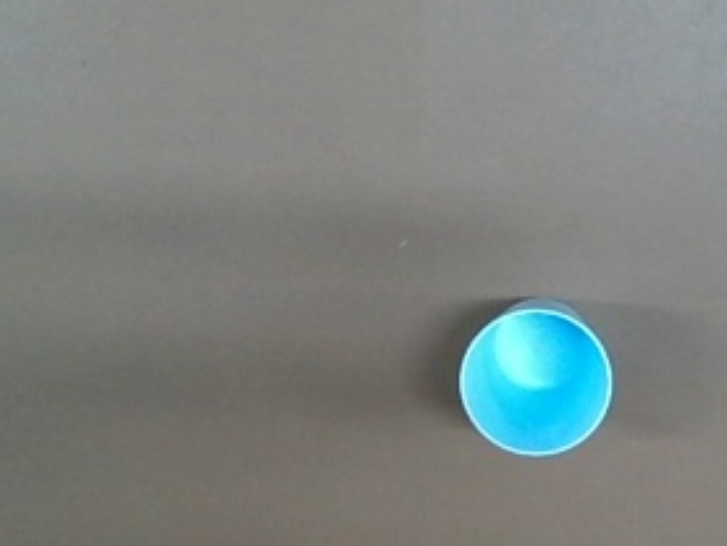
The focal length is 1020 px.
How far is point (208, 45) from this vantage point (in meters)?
0.599

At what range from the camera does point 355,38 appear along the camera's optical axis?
58.1 centimetres

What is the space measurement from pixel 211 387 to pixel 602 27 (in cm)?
31.3

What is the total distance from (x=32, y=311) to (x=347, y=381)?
19.3 cm

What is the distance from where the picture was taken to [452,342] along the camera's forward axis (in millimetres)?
600

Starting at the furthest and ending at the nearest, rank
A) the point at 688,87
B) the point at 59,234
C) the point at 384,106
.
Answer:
the point at 59,234
the point at 384,106
the point at 688,87

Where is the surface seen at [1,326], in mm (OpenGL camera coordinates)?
(-212, -32, -656)

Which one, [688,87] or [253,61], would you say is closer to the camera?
[688,87]

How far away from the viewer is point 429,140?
0.582 m

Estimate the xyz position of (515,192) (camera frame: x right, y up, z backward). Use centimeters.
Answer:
(8.8, 4.6, -57.7)

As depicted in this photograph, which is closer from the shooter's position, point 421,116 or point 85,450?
point 421,116

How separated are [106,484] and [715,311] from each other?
38.6cm

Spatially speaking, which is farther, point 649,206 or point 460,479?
point 460,479

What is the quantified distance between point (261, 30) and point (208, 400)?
22.1cm

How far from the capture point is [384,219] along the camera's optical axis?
0.596m

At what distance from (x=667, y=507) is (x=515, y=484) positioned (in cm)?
9.3

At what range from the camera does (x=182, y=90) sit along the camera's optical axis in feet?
1.990

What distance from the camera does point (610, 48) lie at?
55.2 cm

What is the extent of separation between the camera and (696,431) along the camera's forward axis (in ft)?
1.900

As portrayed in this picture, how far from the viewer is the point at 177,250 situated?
62.4 cm

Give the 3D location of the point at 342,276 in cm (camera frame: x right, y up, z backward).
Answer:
(-1.0, -0.2, -60.7)

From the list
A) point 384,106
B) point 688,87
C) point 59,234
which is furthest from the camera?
point 59,234

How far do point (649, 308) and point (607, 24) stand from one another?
16.3 centimetres
